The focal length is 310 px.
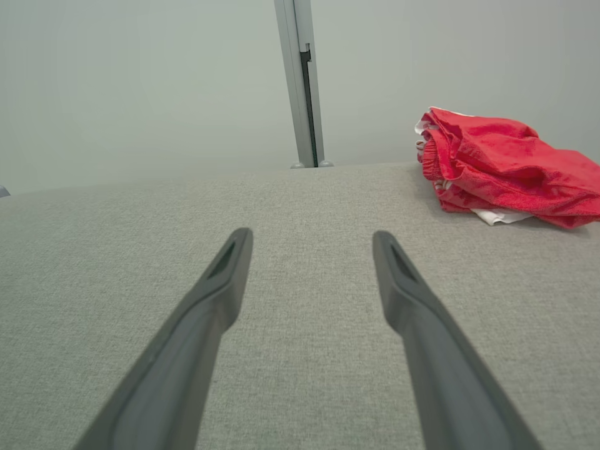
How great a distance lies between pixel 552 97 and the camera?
23.42 inches

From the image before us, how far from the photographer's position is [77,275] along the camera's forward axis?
316 millimetres

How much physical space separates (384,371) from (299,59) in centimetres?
63.1

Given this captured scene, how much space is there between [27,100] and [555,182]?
110.8 centimetres

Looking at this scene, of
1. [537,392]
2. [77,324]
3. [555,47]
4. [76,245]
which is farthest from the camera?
[555,47]

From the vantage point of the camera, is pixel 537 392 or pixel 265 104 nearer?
pixel 537 392

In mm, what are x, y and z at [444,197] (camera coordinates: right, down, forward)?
(149, -29, 310)

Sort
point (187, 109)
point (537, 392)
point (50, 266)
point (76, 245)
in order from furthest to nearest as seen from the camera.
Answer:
point (187, 109) → point (76, 245) → point (50, 266) → point (537, 392)

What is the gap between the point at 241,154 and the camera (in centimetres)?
78.5

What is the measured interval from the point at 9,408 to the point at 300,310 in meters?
0.22

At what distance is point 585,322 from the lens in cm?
20.2

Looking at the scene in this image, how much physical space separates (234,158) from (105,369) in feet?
2.07

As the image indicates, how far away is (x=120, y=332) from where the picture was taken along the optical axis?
0.824 feet

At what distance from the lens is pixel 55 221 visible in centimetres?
42.8

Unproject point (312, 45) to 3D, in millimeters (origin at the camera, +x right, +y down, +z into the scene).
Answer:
(24, -367, 618)

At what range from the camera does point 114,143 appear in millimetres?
823

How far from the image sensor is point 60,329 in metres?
0.26

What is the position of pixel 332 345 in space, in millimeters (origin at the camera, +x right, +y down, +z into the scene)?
(22, 85, 216)

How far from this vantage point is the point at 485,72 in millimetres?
591

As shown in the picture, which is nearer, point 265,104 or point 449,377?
point 449,377

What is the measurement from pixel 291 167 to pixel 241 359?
2.014 feet

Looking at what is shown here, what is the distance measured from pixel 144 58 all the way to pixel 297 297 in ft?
2.29

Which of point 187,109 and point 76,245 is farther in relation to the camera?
point 187,109
